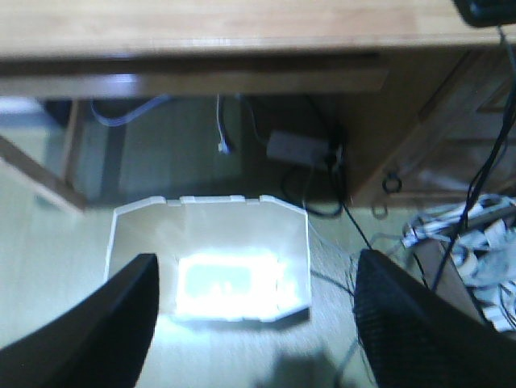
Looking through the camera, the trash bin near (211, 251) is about 94.2 centimetres away.
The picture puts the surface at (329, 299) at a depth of 105.6 centimetres.
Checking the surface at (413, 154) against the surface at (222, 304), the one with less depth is the surface at (413, 154).
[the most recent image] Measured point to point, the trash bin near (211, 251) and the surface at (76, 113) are 56.7 centimetres apart.
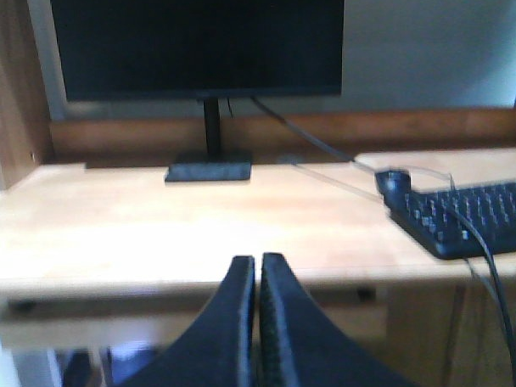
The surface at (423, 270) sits 55.0 centimetres from the camera.
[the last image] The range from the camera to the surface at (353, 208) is 71.3 centimetres.
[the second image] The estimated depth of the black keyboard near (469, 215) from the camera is 62.0 centimetres.
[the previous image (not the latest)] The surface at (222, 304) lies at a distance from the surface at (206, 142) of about 48.5 centimetres.
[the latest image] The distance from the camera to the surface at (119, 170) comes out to 91.5 centimetres.
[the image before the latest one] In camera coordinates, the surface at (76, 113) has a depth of 112.2 centimetres.
